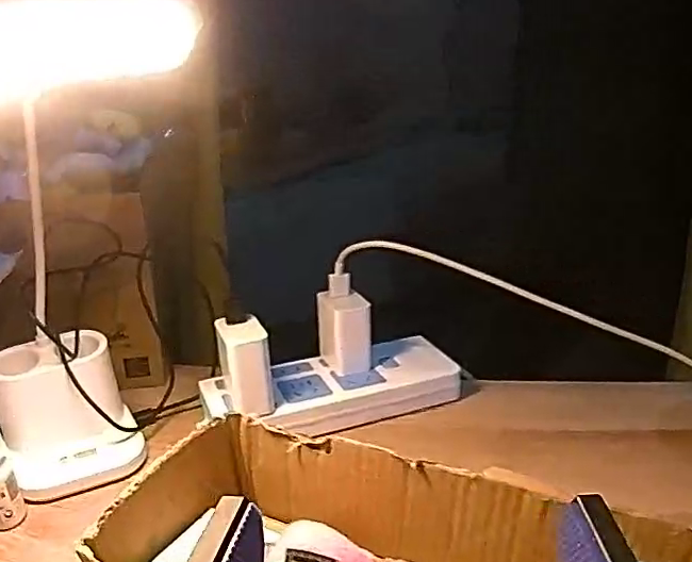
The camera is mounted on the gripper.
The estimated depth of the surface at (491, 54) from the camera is 83 centimetres.
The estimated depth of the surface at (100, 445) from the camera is 43 centimetres.
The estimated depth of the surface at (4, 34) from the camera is 24 centimetres.
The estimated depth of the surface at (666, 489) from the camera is 37 centimetres.
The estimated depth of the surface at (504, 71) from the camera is 83 centimetres.
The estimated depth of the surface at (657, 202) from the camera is 88 centimetres.
